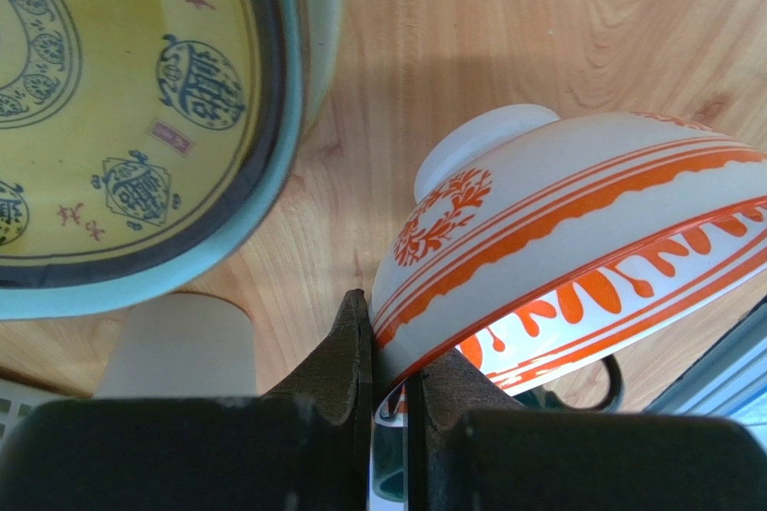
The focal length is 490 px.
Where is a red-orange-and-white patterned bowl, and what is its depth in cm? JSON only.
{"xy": [586, 230], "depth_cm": 7.9}
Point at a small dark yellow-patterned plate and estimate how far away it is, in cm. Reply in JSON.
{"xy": [44, 106], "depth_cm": 12.0}
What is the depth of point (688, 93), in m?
0.174
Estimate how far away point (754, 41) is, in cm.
16.0
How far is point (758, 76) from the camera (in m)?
0.172
